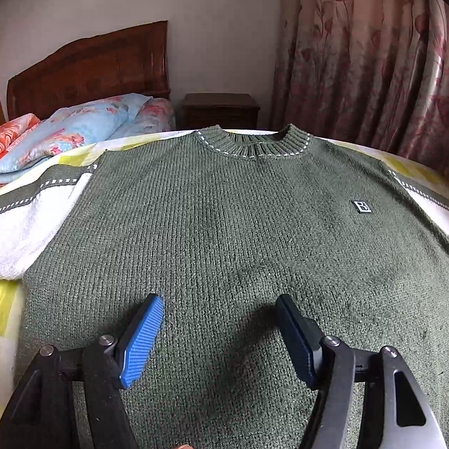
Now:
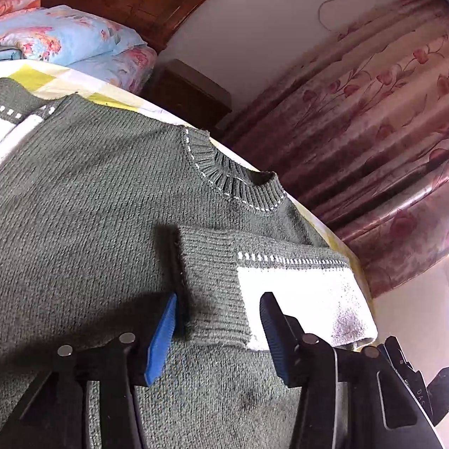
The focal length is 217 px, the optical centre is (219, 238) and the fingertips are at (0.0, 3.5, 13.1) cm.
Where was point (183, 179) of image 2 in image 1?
[209, 162]
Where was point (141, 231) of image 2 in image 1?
[183, 203]
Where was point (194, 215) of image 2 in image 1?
[226, 179]
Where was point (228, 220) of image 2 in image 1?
[259, 173]
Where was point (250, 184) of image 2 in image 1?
[272, 142]
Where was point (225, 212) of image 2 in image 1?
[254, 168]
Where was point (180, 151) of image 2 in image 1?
[200, 147]
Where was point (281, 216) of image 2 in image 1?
[314, 153]
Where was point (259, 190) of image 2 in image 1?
[282, 142]
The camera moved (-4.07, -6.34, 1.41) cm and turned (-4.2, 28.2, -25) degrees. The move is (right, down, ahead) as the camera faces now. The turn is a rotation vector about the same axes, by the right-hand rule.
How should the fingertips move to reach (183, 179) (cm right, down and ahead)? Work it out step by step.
In image 1: (209, 162)
Lens distortion: small
With the camera's turn undone = (209, 162) rotated by (4.2, -28.2, 25) degrees = (137, 112)
Disparity in y = 112 - 179 = -67 px
Pixels from centre = 112 - 238 = -126 px
Depth = (focal length * move down - pixels from centre * move ahead) / disparity = (217 * (-6.34) - (-126) * 1.41) / (-67) = (-1375.78 - (-177.66)) / (-67) = -1198.12 / (-67) = 17.9 cm
Right of the camera ≈ -3.1 cm
Down from the camera ≈ -5.0 cm
Offset = (right, down, depth) - fingertips = (-3.1, -5.0, 17.9) - (0.0, 3.5, 13.1) = (-3.1, -8.5, 4.8) cm
Between the fingers? no
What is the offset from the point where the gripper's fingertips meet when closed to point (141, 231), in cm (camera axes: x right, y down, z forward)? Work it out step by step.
In image 1: (183, 203)
Lens distortion: small
With the camera's turn undone = (183, 203) rotated by (4.2, -28.2, 25) degrees = (83, 135)
Disparity in y = 135 - 231 = -96 px
Pixels from centre = 135 - 238 = -103 px
Depth = (focal length * move down - pixels from centre * move ahead) / disparity = (217 * (-6.34) - (-103) * 1.41) / (-96) = (-1375.78 - (-145.23)) / (-96) = -1230.55 / (-96) = 12.8 cm
Right of the camera ≈ -4.8 cm
Down from the camera ≈ -0.4 cm
Offset = (right, down, depth) - fingertips = (-4.8, -0.4, 12.8) - (0.0, 3.5, 13.1) = (-4.8, -3.9, -0.3) cm
Between the fingers? no
